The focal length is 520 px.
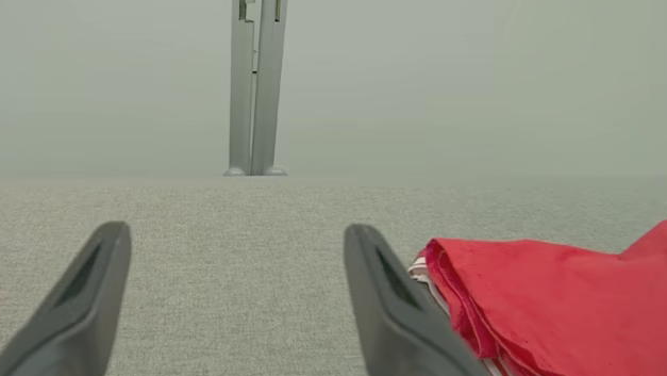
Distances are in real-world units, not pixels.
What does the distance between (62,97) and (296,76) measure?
35.2 centimetres

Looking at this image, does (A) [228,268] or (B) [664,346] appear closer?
(B) [664,346]

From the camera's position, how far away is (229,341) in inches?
11.21

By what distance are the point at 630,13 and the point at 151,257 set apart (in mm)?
866

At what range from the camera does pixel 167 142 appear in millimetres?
784

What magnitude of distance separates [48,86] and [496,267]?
654 millimetres

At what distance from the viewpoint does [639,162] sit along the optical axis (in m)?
1.06

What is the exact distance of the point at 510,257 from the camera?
0.34 meters

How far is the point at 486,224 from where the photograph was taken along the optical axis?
0.45 m

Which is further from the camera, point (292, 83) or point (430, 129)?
point (430, 129)

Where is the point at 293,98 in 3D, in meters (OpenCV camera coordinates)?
(-0.064, -0.139, 0.815)

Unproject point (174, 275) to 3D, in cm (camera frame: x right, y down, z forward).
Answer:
(-10.4, 5.8, 33.0)

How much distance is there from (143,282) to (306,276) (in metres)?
0.11

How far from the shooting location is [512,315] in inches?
11.55

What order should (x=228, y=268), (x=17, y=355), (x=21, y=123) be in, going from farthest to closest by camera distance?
1. (x=21, y=123)
2. (x=228, y=268)
3. (x=17, y=355)

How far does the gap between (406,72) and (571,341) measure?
62.0 centimetres

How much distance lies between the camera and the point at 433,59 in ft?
2.79

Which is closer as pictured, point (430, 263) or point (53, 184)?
point (430, 263)

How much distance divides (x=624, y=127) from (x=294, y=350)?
907 millimetres

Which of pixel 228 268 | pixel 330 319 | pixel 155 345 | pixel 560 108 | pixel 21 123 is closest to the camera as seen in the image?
pixel 155 345

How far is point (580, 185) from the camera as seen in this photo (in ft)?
1.86

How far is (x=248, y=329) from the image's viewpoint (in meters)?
0.29

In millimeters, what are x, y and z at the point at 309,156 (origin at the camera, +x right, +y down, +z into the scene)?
(-42, -53, 866)
